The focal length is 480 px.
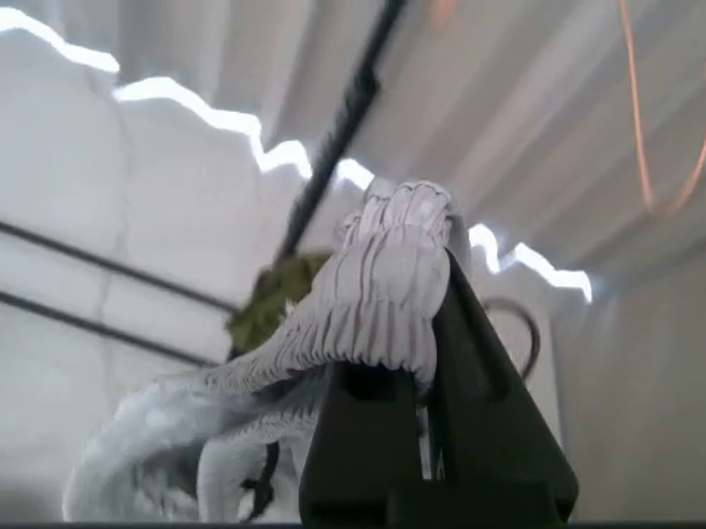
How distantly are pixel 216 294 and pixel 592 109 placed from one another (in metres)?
0.980

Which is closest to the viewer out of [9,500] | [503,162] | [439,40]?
[9,500]

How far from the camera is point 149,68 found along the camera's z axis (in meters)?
1.298

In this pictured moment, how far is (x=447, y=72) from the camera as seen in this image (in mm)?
1131

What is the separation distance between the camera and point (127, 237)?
1107 millimetres

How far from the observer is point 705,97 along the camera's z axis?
1.029 metres

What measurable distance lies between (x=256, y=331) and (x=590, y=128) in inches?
37.14

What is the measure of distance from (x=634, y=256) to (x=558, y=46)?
0.720 m

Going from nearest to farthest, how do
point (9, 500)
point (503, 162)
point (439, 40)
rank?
point (9, 500)
point (439, 40)
point (503, 162)

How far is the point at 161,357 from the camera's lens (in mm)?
995

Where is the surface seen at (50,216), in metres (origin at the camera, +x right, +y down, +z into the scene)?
(-0.670, -0.106, 1.067)

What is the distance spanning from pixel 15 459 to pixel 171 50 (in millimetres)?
1011

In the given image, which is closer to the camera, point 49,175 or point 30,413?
point 30,413

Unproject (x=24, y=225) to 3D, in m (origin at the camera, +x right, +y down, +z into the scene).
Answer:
(-0.706, -0.084, 1.033)

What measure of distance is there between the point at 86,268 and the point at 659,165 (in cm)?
137.6

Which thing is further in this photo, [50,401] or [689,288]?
[689,288]

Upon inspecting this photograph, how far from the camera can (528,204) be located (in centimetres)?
136.6

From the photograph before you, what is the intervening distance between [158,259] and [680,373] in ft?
4.015

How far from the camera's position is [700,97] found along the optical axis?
1031 millimetres

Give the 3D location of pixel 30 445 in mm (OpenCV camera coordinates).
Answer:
(-565, 318, 838)

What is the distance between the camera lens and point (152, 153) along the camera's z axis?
4.080ft

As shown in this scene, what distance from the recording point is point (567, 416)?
1266mm
